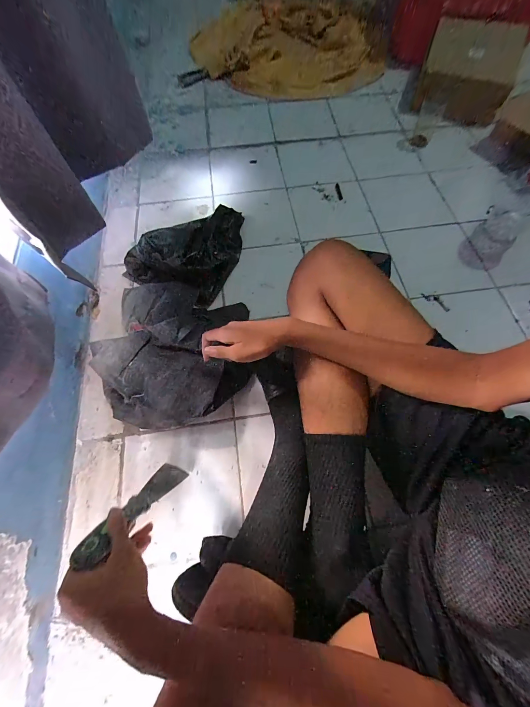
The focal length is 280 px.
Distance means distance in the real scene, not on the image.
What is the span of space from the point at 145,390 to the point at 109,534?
22.5cm

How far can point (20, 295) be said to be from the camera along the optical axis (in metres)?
0.358

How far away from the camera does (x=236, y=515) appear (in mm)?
446

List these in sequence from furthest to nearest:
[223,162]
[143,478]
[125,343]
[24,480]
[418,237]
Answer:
1. [223,162]
2. [418,237]
3. [125,343]
4. [143,478]
5. [24,480]

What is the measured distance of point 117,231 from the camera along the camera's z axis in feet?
2.326

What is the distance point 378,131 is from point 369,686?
4.083ft

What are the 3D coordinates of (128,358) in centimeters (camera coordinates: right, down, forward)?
(-25.1, 0.8, 51.5)

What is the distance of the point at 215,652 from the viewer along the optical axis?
0.261 meters

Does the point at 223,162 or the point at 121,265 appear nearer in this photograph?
the point at 121,265

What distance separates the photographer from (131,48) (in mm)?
997

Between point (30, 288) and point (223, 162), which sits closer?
point (30, 288)

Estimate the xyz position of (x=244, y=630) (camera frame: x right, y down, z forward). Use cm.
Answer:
(-2.1, 27.6, 27.9)

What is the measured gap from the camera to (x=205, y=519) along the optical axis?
1.462 feet

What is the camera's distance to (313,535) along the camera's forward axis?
37.5 centimetres

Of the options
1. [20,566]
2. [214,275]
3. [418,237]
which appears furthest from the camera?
[418,237]

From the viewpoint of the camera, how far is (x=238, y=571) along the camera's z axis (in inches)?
12.60

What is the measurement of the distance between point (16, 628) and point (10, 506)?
0.144 meters

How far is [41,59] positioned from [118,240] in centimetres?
40.5

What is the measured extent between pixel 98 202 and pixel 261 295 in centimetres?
50.2

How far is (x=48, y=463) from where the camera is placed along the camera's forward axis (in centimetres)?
45.0

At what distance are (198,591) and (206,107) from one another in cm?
124.2

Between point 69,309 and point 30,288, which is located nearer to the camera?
point 30,288

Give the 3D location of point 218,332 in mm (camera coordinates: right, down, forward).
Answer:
(-69, -32, 415)
